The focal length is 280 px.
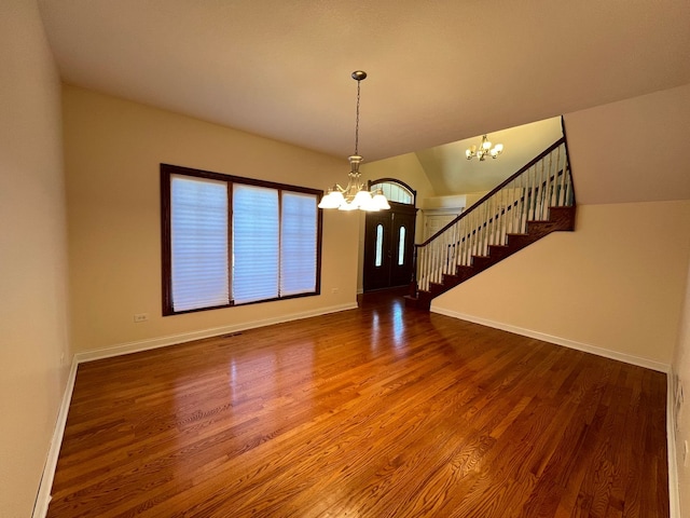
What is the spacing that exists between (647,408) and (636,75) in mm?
2840

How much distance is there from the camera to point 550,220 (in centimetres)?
406

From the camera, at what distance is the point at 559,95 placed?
8.59 ft

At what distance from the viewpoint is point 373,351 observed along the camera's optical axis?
3568 millimetres

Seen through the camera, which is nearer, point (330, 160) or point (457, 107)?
point (457, 107)

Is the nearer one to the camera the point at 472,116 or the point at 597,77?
the point at 597,77

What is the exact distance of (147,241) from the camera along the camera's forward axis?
332 cm

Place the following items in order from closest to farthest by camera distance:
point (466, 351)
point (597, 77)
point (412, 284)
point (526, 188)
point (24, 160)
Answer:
point (24, 160) → point (597, 77) → point (466, 351) → point (526, 188) → point (412, 284)

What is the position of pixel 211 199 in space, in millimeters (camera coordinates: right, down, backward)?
(-1767, -794, -3725)

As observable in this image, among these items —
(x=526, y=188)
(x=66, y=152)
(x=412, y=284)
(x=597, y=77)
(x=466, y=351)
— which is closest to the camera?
(x=597, y=77)

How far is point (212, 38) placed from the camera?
2.02m

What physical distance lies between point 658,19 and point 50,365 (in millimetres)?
4375

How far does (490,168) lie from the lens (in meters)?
6.86

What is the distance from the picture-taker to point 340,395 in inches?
101

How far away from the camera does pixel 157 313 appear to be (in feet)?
11.3

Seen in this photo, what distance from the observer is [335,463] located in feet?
5.91

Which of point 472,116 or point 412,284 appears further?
point 412,284

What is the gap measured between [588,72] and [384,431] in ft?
10.7

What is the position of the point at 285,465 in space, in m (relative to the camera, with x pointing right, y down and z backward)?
(-0.38, 1.30, -1.77)

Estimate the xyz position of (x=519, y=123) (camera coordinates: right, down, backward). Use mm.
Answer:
(2044, -1588, -3295)

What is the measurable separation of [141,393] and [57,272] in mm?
1212

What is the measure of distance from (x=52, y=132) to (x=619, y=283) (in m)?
6.09

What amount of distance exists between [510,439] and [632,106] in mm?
3157
